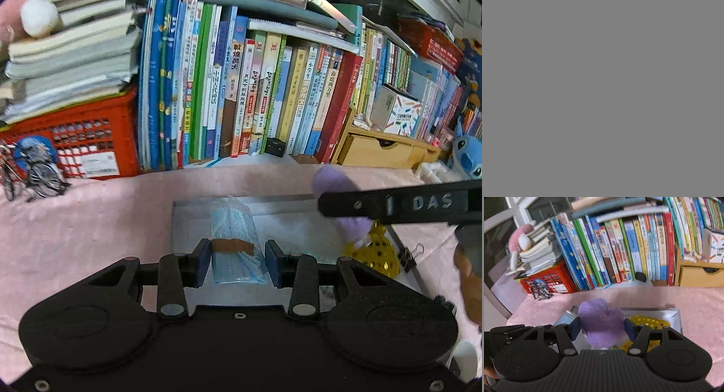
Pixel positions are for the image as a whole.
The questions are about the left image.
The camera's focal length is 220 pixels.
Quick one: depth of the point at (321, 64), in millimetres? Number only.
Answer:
324
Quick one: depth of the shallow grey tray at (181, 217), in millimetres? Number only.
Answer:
268
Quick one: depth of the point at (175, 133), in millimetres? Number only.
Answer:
322
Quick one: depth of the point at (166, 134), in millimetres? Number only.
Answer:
317
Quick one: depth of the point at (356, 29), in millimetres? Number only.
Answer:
280
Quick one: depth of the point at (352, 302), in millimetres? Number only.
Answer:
58
